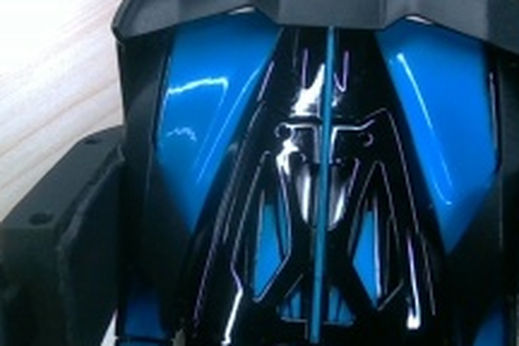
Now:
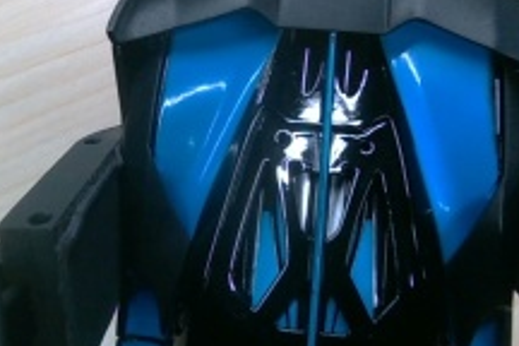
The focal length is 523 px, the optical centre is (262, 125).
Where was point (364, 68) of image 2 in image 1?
moved
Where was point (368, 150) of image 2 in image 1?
moved
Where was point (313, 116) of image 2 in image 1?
moved
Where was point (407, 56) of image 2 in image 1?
moved
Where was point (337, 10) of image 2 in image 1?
moved
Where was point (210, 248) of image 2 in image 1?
moved
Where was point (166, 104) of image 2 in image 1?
moved
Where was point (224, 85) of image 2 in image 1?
moved
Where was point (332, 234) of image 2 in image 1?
moved
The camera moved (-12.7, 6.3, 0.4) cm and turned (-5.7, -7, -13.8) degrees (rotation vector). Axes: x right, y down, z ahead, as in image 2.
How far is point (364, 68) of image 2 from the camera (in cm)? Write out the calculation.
Same point in image 1: it moved, so can't triangulate
Depth by eye ≈ 7.7 cm
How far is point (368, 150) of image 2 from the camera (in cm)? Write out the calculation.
Same point in image 1: it moved, so can't triangulate
Depth by eye ≈ 7.7 cm
